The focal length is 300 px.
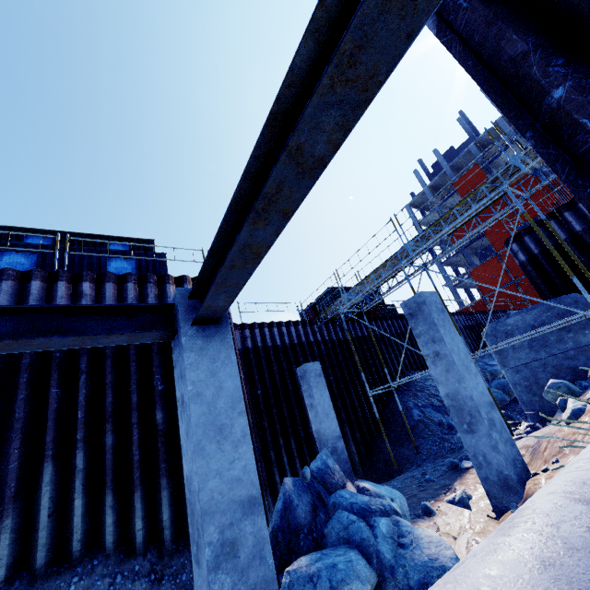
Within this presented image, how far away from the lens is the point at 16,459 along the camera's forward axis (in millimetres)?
5535

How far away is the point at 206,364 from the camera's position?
341 centimetres

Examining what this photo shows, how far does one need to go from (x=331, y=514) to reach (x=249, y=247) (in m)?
5.22

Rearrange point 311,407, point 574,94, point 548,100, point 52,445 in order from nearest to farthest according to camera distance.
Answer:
1. point 574,94
2. point 548,100
3. point 52,445
4. point 311,407

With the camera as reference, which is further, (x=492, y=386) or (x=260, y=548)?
(x=492, y=386)

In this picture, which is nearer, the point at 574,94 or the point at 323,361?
the point at 574,94

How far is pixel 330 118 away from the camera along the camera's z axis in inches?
63.2

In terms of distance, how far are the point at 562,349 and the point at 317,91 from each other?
1148 centimetres

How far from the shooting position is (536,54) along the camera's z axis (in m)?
2.60

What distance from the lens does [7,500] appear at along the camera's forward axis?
17.2 ft

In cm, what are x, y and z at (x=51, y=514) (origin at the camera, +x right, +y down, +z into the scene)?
(-449, 405, 544)

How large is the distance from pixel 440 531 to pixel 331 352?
10.5 m

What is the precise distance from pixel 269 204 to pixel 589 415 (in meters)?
7.25

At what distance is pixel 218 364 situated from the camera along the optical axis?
137 inches

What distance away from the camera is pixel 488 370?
17672mm

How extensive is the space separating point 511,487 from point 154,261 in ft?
40.1

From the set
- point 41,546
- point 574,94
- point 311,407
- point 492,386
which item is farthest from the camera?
point 492,386

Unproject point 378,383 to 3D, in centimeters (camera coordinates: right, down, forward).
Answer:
(456, 482, 1614)

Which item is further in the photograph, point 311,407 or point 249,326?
point 249,326

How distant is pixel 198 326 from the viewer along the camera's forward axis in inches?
141

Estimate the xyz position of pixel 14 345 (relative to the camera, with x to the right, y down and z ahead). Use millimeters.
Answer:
(-2721, 487, 2859)

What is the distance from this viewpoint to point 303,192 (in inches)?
80.7

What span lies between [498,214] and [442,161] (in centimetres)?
4200
